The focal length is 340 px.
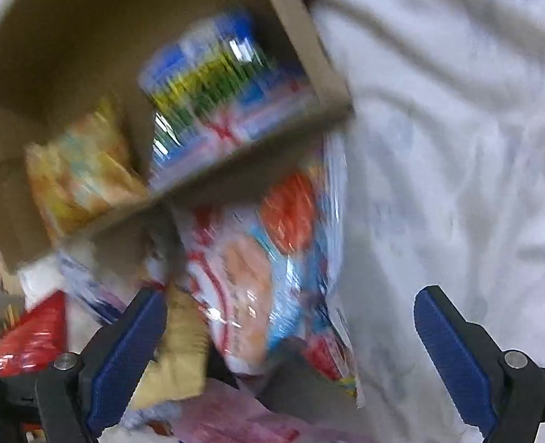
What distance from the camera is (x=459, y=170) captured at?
0.15 metres

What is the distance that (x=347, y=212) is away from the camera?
7.22 inches

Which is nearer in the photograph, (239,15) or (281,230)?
(281,230)

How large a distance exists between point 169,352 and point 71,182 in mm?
149

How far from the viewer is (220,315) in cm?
15.5

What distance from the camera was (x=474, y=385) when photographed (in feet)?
0.21

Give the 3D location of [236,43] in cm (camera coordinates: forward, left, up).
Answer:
(15.0, 1.9, 8.7)

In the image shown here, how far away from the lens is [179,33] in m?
0.22

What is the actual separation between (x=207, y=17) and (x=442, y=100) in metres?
0.17

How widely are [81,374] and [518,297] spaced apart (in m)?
0.17

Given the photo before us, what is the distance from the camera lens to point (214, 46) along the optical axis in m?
0.15

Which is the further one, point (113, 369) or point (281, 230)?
point (281, 230)

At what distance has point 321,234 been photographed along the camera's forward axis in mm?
137

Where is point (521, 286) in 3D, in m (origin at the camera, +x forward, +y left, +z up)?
(0.128, -0.117, -0.033)

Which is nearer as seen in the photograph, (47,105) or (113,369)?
(113,369)

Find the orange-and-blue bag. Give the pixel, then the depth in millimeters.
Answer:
[270,262], 141 millimeters

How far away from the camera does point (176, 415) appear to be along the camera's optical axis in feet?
0.55

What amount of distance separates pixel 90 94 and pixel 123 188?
113 mm
